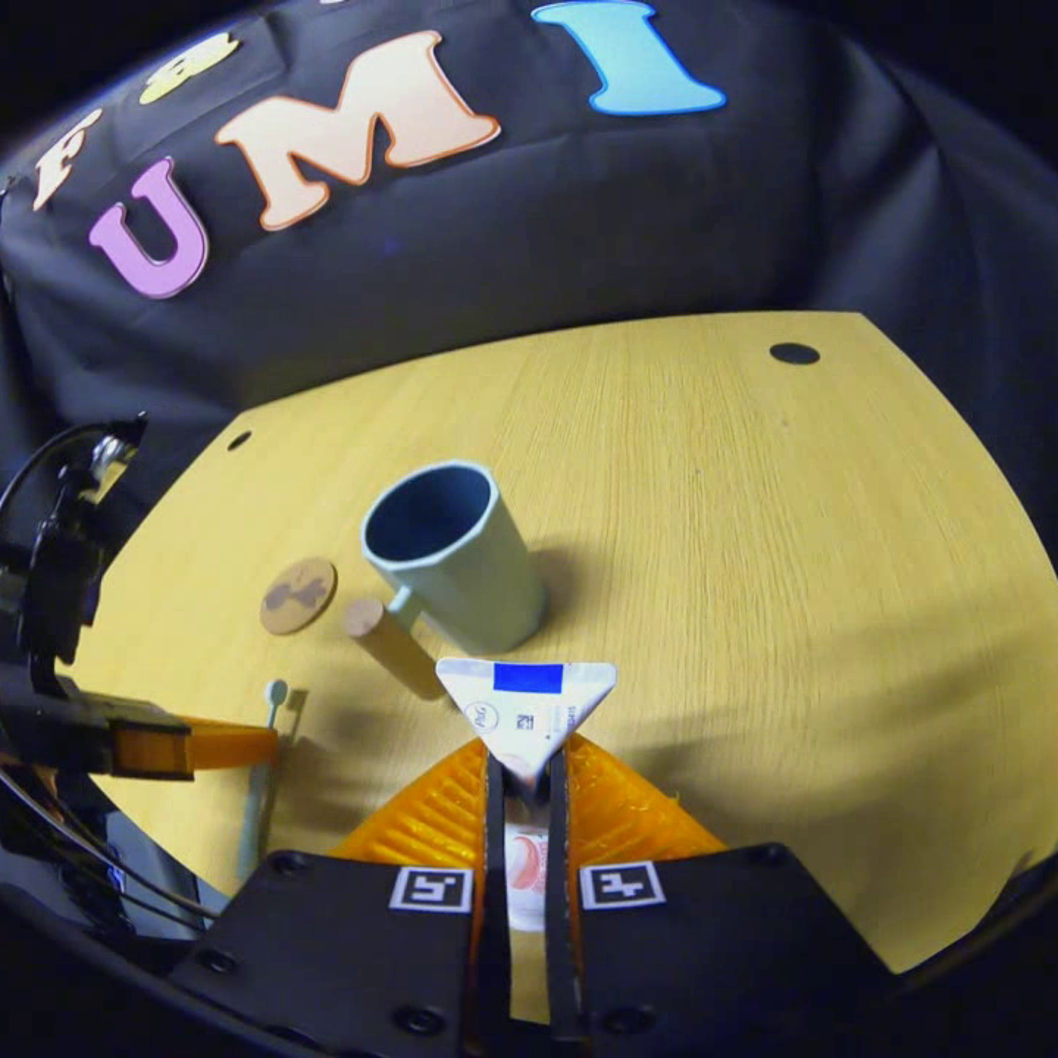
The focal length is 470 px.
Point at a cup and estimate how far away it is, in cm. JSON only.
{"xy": [444, 585], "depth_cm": 22.9}
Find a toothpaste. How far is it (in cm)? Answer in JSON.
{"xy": [522, 703], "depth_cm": 12.9}
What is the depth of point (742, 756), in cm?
19.9
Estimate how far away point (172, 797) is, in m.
0.26
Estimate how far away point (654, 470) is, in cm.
35.2
